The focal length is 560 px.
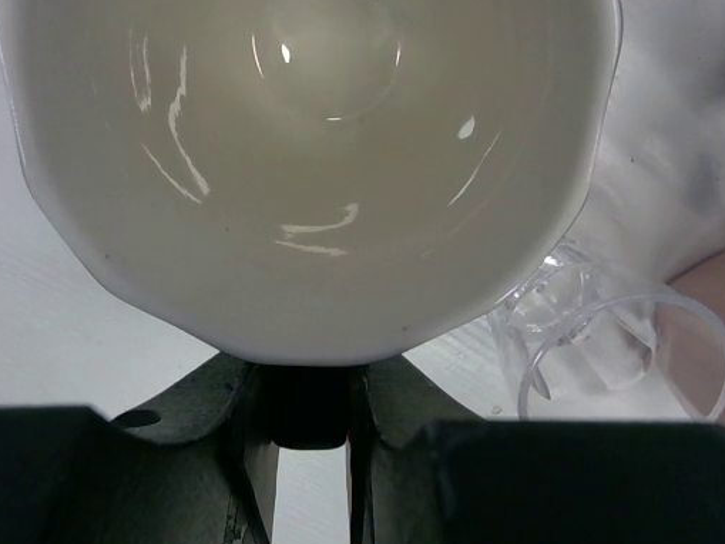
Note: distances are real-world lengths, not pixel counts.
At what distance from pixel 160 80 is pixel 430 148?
0.169 ft

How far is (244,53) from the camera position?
0.370ft

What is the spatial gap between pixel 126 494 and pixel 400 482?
23mm

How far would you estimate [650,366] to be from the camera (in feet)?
0.81

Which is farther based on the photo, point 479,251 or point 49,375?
point 49,375

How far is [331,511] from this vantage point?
0.877 feet

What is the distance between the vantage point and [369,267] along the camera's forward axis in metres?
0.10

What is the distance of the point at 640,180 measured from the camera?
21.2 cm

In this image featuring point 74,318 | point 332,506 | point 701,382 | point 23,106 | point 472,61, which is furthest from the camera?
point 332,506

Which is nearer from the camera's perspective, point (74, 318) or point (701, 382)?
point (701, 382)

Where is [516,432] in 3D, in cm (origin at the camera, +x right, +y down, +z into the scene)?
(0.9, 1.0, 3.5)

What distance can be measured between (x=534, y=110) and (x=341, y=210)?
0.04m

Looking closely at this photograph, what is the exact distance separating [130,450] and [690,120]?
0.23 m

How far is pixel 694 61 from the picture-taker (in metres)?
0.20

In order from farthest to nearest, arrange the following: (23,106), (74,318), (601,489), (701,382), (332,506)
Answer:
(332,506), (74,318), (701,382), (23,106), (601,489)

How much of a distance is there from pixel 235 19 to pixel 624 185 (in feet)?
0.54

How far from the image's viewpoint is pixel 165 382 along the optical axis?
0.761ft

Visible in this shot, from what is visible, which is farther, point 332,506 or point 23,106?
point 332,506

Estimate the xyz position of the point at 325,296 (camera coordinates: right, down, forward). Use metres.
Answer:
(-0.006, 0.004, 0.093)

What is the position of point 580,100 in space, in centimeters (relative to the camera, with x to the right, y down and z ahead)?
(3.1, -2.5, 8.0)

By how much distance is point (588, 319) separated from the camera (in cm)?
23.5

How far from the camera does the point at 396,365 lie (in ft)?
0.33

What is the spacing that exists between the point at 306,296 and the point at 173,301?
22 millimetres
